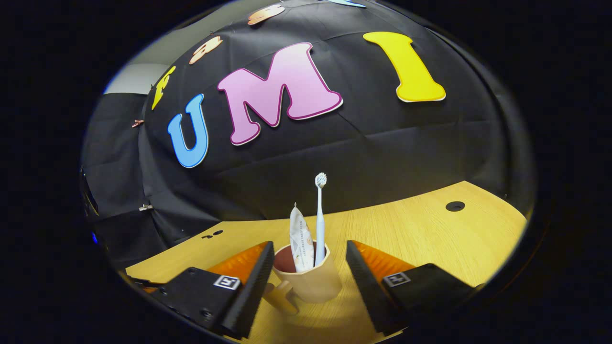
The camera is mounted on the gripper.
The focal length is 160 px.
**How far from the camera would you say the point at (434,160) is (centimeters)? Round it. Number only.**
32

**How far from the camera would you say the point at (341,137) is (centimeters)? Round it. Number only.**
38

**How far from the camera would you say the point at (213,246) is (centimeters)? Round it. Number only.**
42

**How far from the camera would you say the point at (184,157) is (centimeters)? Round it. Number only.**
54

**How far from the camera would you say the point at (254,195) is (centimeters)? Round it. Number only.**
54

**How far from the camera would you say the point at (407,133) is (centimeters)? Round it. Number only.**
32

